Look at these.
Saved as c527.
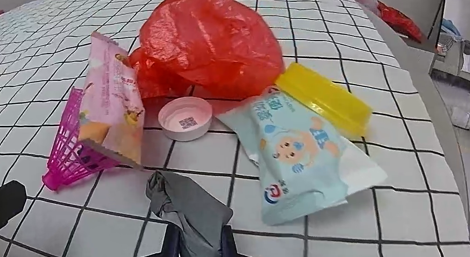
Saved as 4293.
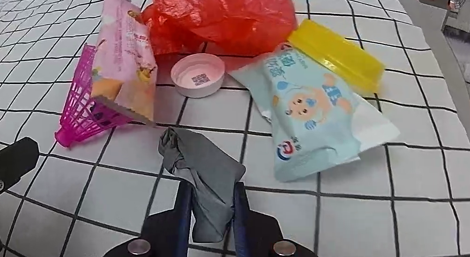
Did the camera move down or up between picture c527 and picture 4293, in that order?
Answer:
down
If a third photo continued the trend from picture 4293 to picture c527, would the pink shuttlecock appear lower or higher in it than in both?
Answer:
lower
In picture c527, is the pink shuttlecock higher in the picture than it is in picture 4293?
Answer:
no
